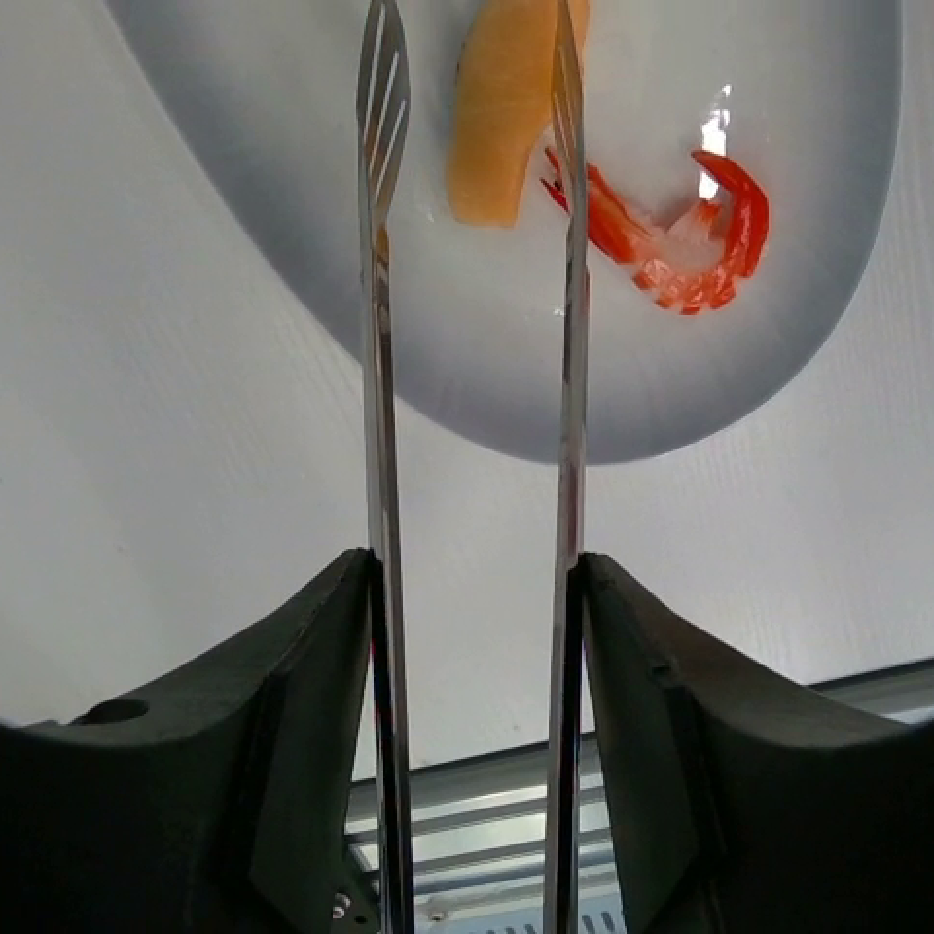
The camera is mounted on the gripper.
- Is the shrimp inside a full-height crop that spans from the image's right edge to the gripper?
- Yes
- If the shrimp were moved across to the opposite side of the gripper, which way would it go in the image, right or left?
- Left
